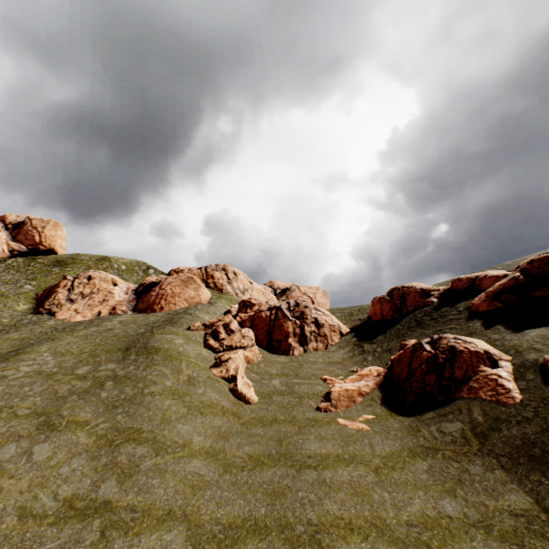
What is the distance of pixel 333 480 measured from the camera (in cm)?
1034

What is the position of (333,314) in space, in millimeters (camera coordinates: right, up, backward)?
(9198, -6244, -42969)

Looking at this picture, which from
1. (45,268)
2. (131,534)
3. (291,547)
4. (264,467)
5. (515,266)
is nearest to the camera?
(291,547)

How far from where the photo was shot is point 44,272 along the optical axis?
1919 inches

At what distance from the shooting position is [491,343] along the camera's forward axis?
620 inches

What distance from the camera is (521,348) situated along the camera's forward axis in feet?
46.7

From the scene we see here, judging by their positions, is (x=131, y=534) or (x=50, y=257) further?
(x=50, y=257)

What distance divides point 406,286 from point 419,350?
44.5 ft

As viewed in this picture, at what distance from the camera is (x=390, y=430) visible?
1302 cm

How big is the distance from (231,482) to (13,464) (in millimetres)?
8715

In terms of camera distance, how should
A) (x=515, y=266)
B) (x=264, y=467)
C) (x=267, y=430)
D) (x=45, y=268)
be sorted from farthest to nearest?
1. (x=45, y=268)
2. (x=515, y=266)
3. (x=267, y=430)
4. (x=264, y=467)

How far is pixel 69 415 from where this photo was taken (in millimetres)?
13750

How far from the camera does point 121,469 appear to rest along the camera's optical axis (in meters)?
11.0

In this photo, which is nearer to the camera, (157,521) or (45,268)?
(157,521)

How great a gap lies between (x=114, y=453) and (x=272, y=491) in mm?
7050

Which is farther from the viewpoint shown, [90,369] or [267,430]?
[90,369]

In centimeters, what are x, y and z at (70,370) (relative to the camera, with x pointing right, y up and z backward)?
(-1332, -626, -1795)

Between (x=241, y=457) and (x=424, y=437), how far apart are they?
805cm

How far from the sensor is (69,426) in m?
13.1

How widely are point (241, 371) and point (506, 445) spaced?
589 inches

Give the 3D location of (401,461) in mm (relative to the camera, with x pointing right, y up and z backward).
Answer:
(5063, -7500, -10984)

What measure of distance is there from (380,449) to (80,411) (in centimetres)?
1474

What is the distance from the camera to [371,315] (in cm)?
3169
